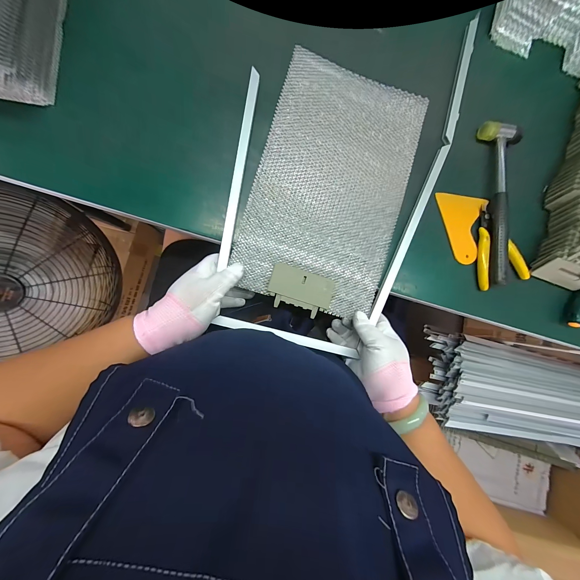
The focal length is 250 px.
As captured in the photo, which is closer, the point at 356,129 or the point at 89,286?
the point at 356,129

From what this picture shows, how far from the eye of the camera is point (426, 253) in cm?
35.6

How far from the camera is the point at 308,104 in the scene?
13.37 inches

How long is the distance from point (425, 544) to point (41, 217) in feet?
2.72

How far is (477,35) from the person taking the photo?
0.38 metres

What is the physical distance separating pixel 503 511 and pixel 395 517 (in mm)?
973

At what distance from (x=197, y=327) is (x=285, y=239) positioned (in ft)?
0.52

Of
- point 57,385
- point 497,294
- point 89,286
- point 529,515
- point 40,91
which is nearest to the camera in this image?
point 57,385

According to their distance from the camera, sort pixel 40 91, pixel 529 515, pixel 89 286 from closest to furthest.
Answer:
pixel 40 91 → pixel 89 286 → pixel 529 515

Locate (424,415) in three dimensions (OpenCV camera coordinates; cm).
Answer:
(15.2, 14.2, 28.3)

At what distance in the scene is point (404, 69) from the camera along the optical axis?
1.266 feet

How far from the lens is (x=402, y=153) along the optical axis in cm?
34.8

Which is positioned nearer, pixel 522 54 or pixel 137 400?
pixel 137 400

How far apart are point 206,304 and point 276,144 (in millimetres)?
227

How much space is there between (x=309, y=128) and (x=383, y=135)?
0.10m

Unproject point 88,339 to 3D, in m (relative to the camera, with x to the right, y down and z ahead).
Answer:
(-0.200, 0.049, 0.248)

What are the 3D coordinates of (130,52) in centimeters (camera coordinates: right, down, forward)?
(-20.1, -30.0, 31.6)

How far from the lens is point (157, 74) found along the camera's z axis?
32.4cm

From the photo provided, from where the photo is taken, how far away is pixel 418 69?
385 mm

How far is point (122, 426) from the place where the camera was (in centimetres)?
14.9

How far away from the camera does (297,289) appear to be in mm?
330

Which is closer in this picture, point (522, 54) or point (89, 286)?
point (522, 54)

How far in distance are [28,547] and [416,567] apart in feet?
0.59
